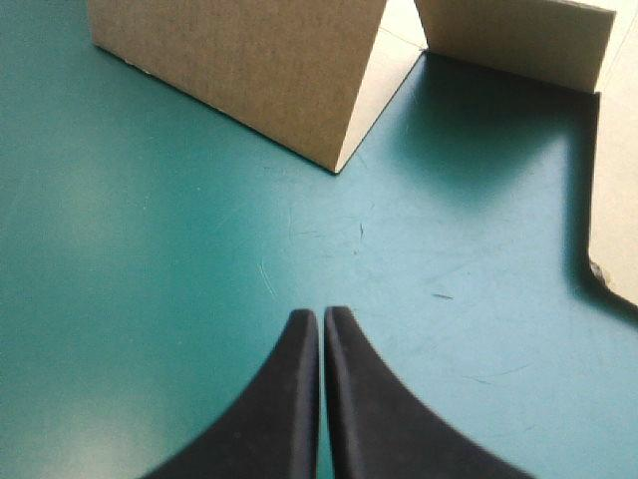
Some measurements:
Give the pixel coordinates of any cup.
I don't see any cup in this image.

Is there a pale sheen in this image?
yes

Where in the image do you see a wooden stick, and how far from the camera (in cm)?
I'd need a view that shows the wooden stick, and this one doesn't.

